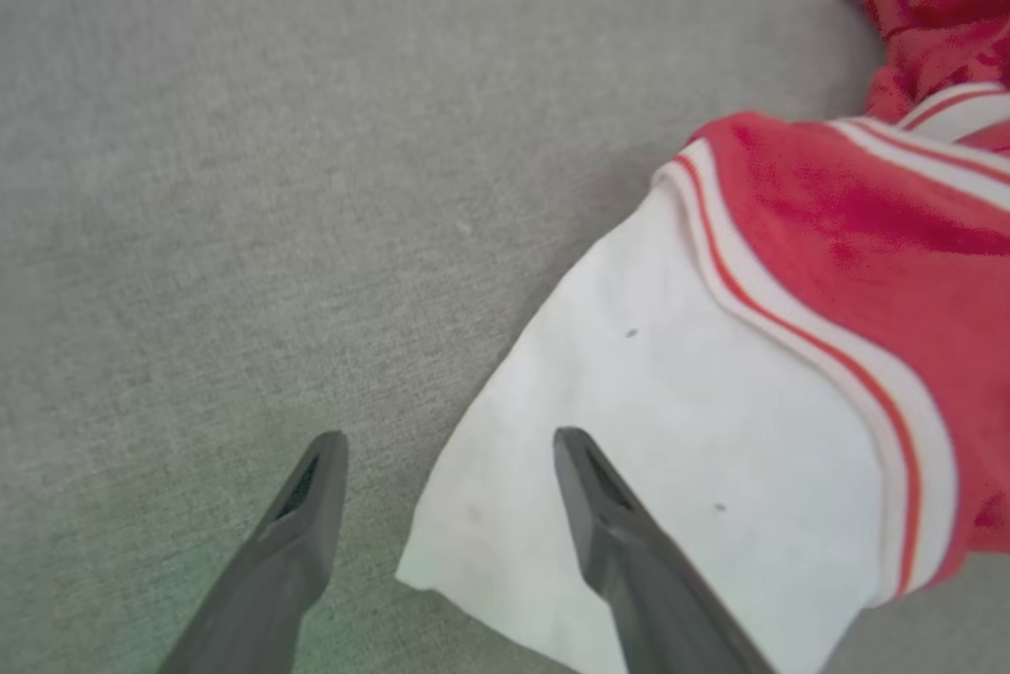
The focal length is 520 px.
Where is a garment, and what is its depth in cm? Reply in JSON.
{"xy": [830, 347], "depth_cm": 13.6}
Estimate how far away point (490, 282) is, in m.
0.153
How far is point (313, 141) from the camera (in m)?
0.155
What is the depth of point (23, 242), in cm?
13.3
